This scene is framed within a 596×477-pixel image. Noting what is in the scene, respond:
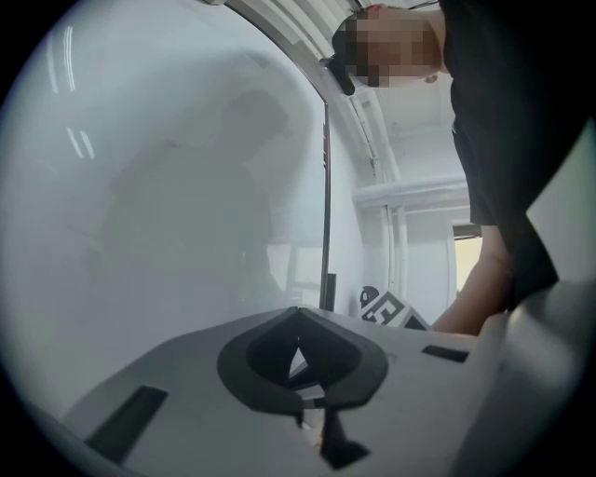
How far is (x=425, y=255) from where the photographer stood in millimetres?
1408

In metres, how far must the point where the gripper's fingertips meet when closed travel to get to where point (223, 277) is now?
0.08

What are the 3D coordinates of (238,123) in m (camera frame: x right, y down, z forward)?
(-0.072, -0.140, 0.135)

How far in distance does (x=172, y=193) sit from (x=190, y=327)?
0.12 metres

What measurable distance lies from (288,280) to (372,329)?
140mm

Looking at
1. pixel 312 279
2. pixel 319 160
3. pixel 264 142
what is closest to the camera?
pixel 264 142

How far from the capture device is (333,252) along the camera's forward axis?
111.1 cm

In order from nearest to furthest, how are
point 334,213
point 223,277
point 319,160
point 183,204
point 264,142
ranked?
point 183,204 < point 223,277 < point 264,142 < point 319,160 < point 334,213

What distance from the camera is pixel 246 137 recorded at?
14.5 cm

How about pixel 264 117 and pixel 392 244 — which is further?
pixel 392 244

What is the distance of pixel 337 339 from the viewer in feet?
0.20

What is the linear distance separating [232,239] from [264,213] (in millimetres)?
51

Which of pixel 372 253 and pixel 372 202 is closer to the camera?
pixel 372 202

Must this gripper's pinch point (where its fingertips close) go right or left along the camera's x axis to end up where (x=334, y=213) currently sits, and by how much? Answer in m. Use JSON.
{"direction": "right", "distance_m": 0.308}

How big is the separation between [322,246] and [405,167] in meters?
2.17

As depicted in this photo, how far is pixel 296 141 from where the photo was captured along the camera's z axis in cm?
22.5

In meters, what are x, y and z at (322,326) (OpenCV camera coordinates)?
(0.015, 0.052, 0.075)

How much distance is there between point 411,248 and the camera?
151.7cm

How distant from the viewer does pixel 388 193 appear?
1341 mm

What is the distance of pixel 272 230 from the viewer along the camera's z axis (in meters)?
0.17

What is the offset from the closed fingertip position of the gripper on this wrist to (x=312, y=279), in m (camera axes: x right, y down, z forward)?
(0.017, 0.018, 0.125)

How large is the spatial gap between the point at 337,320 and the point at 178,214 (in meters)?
0.14

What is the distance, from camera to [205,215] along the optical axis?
11.2 cm

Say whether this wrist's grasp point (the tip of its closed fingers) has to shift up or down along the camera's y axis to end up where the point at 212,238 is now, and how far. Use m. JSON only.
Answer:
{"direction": "up", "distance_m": 0.054}

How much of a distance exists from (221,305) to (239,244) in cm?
6.3

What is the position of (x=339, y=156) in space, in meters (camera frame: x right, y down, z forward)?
(0.459, -0.912, 1.387)
